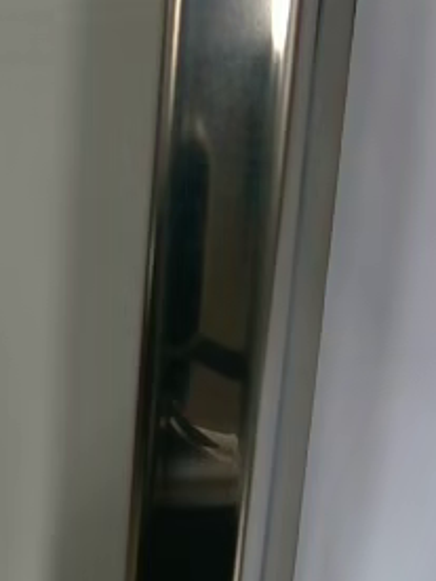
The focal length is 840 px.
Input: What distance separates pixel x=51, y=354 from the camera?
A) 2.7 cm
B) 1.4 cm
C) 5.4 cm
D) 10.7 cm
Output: D) 10.7 cm
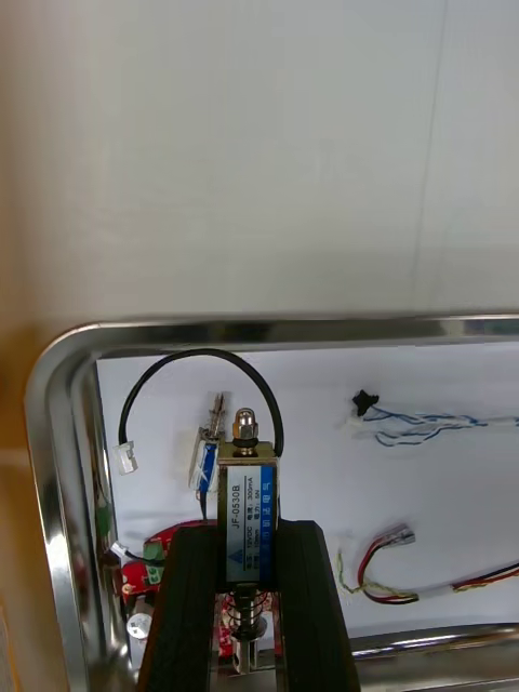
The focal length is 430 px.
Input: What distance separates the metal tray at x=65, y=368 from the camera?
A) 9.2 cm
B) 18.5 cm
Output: B) 18.5 cm
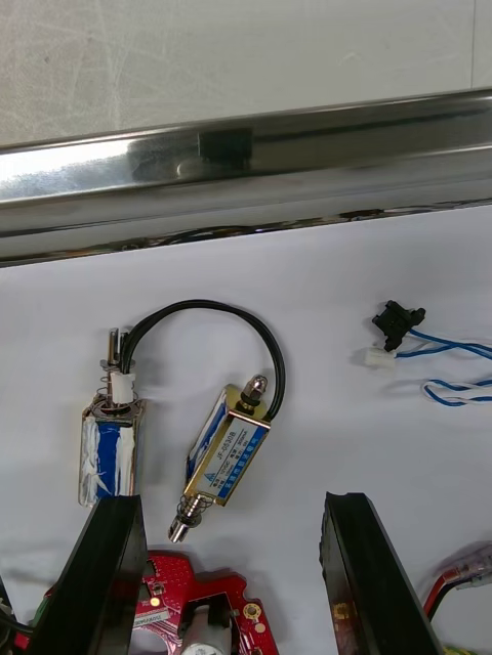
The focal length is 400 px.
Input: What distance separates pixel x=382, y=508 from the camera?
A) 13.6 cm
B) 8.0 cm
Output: A) 13.6 cm
